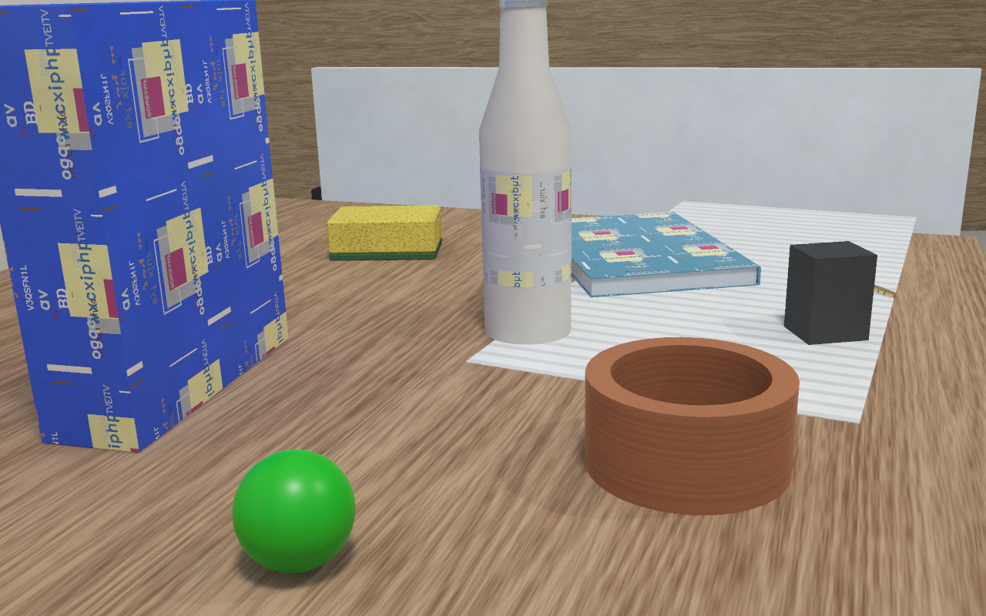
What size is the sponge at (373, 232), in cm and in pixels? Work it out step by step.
Real span ≈ 10.0 cm
Endpoints: (327, 233), (441, 232)
Apparent span = sqrt((441 - 327)^2 + (233 - 232)^2) = 114 px
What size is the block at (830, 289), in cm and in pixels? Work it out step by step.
Real span ≈ 6.6 cm
Endpoints: (826, 342), (834, 242)
Apparent span = sqrt((834 - 826)^2 + (342 - 242)^2) = 100 px
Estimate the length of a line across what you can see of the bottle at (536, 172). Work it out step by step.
Real span ≈ 5.8 cm
Endpoints: (480, 172), (571, 172)
Apparent span = 571 - 480 = 91 px
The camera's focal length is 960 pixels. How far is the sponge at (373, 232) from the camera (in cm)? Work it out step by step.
Depth = focal length * real span / apparent span = 960 * 10.0 / 114 = 84.2 cm
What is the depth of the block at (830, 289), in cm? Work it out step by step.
Depth = focal length * real span / apparent span = 960 * 6.6 / 100 = 63.4 cm
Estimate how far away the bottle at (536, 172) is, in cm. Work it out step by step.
Depth = focal length * real span / apparent span = 960 * 5.8 / 91 = 61.2 cm
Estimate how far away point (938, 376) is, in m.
0.569
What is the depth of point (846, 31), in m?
4.023
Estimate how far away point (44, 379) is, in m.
0.497
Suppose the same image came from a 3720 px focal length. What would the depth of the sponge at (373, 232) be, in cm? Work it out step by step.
Depth = focal length * real span / apparent span = 3720 * 10.0 / 114 = 326.3 cm
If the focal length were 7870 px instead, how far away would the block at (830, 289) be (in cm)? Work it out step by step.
Depth = focal length * real span / apparent span = 7870 * 6.6 / 100 = 519.4 cm
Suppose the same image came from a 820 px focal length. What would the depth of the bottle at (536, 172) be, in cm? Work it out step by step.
Depth = focal length * real span / apparent span = 820 * 5.8 / 91 = 52.3 cm
